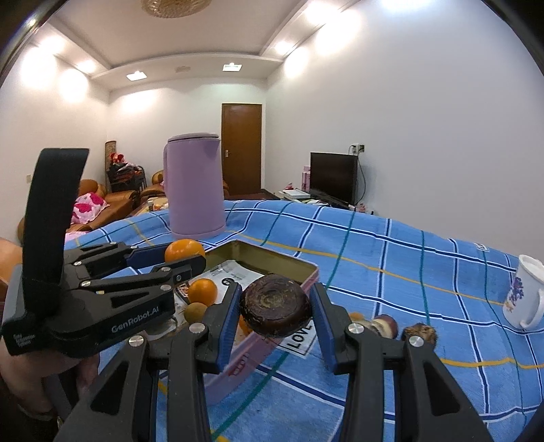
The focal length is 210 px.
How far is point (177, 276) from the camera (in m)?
0.145
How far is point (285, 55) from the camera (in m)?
2.670
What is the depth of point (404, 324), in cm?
20.5
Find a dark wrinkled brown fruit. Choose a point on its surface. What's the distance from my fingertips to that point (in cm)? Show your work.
Where the fingertips would meet: at (276, 291), depth ≈ 12.9 cm
Dark wrinkled brown fruit: at (275, 310), depth ≈ 10.3 cm
Forward = object depth - fingertip depth = 10.3 - 12.9 = -2.6 cm
Right of the fingertips ≈ -0.1 cm
Down from the fingertips ≈ 0.3 cm
Straight-line distance = √(forward² + right² + down²) = √((-2.6)² + (-0.1)² + 0.3²) = 2.6 cm
